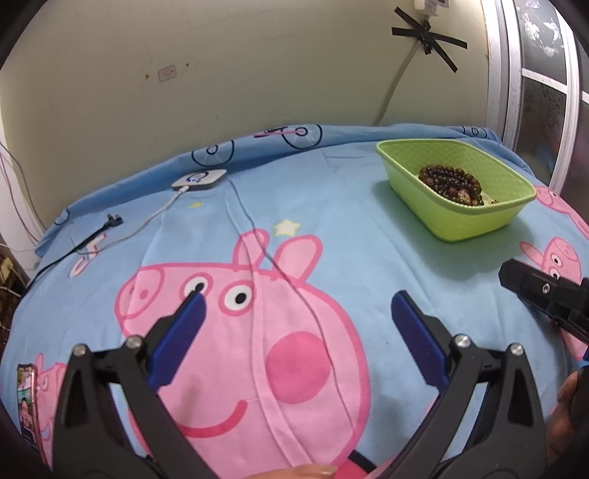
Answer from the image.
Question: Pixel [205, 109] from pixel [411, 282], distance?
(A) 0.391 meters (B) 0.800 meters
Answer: A

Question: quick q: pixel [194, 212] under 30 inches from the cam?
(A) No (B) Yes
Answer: B

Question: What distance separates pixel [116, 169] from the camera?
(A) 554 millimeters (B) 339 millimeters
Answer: B

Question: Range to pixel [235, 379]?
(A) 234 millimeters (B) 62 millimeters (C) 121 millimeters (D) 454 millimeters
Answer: C

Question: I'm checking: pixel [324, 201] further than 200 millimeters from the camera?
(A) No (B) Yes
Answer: B

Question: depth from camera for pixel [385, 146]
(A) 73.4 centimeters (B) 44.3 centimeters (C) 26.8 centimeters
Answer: C

